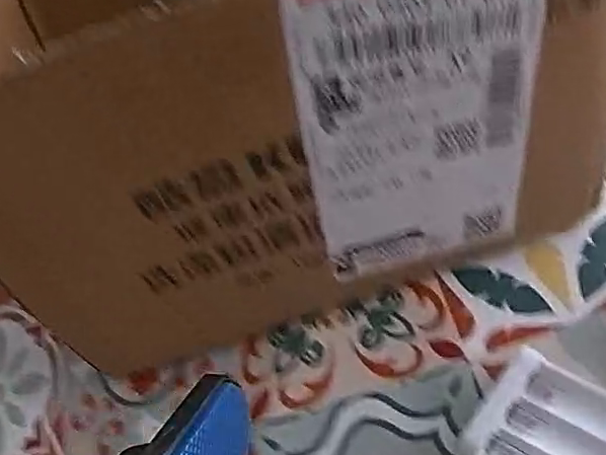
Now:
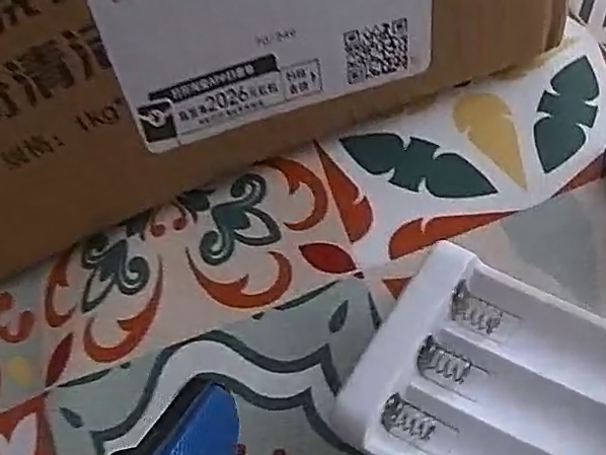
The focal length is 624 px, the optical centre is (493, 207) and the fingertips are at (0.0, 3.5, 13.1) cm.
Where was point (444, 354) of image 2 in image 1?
[522, 411]
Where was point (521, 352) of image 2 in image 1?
[566, 412]
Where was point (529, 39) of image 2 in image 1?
[577, 209]
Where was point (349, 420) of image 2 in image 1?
[467, 448]
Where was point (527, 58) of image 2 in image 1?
[575, 218]
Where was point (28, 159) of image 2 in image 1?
[255, 282]
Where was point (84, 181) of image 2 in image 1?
[283, 294]
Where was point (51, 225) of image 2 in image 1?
[249, 318]
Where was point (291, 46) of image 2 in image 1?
[432, 224]
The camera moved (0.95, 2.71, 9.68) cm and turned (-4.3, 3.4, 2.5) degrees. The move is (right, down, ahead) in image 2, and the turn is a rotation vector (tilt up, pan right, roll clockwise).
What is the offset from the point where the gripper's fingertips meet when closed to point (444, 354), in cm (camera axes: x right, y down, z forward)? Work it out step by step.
Same point in image 1: (522, 411)
Lens distortion: small
Without the rotation = (522, 411) rotated by (4.3, -3.4, -2.5) degrees = (492, 359)
Parallax in x = 492 - 444 = 48 px
Pixels from centre = 492 - 493 = -1 px
Depth = (focal length × move right - pixels from centre × move ahead) / parallax = (624 × 0.95 - (-1) × 9.68) / 48 = (592.8 - (-9.68)) / 48 = 602.48 / 48 = 12.6 cm
Right of the camera = (x - centre x) × depth / focal length = (444 - 493) × 12.6 / 624 = -1.0 cm
Down from the camera = (y - centre y) × depth / focal length = (354 - 207) × 12.6 / 624 = 3.0 cm
Offset = (right, down, depth) - fingertips = (-1.0, 3.0, 12.6) - (0.0, 3.5, 13.1) = (-1.0, -0.5, -0.5) cm
Between the fingers? yes
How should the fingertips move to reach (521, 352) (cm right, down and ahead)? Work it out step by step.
Same point in image 1: (566, 412)
Lens distortion: too large to triangulate
Depth by eye ≈ 12.9 cm
Right of the camera = (x - centre x) × depth / focal length = (521 - 493) × 12.9 / 624 = 0.6 cm
Down from the camera = (y - centre y) × depth / focal length = (352 - 207) × 12.9 / 624 = 3.0 cm
Offset = (right, down, depth) - fingertips = (0.6, 3.0, 12.9) - (0.0, 3.5, 13.1) = (0.6, -0.5, -0.2) cm
Between the fingers? yes
